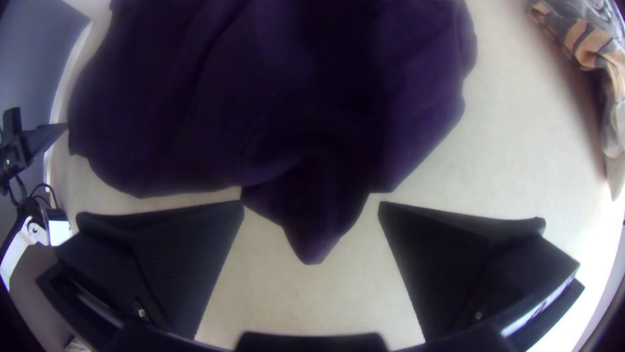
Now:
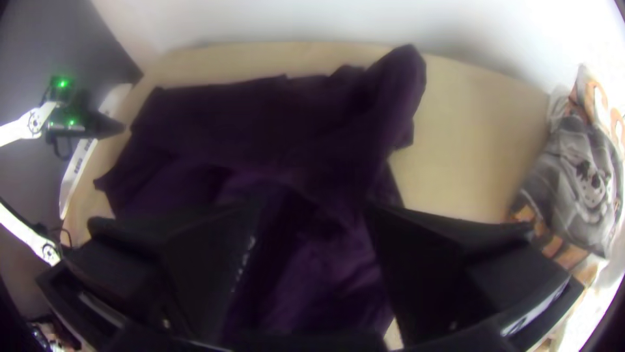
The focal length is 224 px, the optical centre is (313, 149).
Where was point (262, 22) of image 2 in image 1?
out of view
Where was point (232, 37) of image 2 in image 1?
out of view
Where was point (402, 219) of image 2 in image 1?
on the gripper
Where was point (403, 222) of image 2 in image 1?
on the gripper
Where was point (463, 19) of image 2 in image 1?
out of view
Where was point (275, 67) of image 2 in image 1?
out of view
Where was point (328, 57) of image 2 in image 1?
out of view
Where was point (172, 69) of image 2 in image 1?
out of view
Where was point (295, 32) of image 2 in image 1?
out of view
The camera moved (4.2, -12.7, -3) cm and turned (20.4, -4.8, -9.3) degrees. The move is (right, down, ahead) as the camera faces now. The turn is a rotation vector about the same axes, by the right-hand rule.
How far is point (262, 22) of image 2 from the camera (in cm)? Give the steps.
Match in image 1: out of view, so can't triangulate
Depth by eye ≈ 52.9 cm
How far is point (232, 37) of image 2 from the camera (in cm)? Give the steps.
Match in image 1: out of view, so can't triangulate
Depth by eye ≈ 61.7 cm
